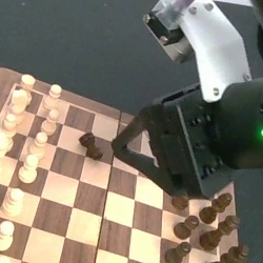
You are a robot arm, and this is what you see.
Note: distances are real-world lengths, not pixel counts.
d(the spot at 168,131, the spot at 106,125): 19.2 cm
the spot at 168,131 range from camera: 26.1 cm
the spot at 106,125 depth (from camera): 44.6 cm
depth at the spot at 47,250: 32.9 cm
